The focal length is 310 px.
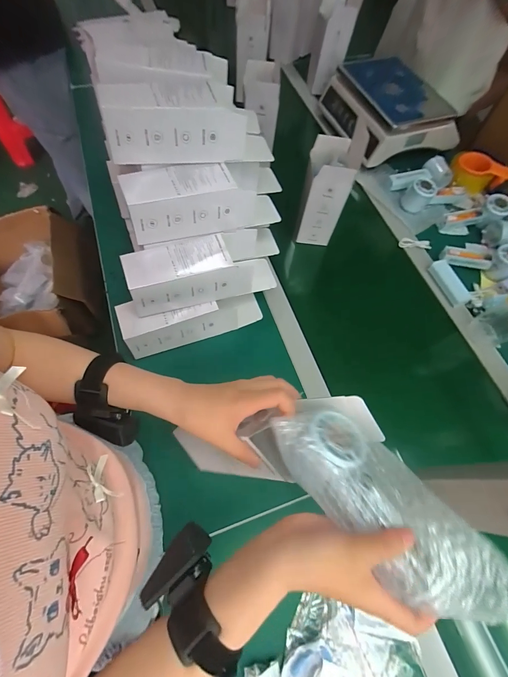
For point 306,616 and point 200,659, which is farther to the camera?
point 306,616

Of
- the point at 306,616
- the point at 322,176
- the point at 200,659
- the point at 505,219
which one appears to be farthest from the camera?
the point at 505,219

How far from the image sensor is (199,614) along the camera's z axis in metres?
0.241

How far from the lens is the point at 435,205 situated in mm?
738

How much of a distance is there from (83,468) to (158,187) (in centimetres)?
36.9

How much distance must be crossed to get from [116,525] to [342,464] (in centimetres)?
21.0

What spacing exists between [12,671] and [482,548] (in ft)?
0.968

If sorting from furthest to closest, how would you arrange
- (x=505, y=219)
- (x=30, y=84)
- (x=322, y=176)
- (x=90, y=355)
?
1. (x=30, y=84)
2. (x=505, y=219)
3. (x=322, y=176)
4. (x=90, y=355)

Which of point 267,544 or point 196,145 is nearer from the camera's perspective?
point 267,544

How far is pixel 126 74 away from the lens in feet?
1.389

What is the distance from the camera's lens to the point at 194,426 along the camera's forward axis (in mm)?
303

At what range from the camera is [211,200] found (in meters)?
0.460

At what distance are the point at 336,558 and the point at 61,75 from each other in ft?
4.198

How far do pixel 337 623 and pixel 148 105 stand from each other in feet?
2.365

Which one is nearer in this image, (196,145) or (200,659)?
(200,659)

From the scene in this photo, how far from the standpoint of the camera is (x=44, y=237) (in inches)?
50.62

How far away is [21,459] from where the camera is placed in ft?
0.567

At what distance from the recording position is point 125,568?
0.953ft

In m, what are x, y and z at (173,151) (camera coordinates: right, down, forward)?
(-0.117, -0.273, 0.448)

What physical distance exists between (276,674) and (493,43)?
135.9 centimetres

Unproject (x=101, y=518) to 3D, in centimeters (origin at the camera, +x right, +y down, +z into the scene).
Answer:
(-13.1, 15.4, 26.2)

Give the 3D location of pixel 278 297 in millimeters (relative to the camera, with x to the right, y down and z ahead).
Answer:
(45, -78, 579)

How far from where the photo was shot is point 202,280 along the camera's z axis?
482 mm
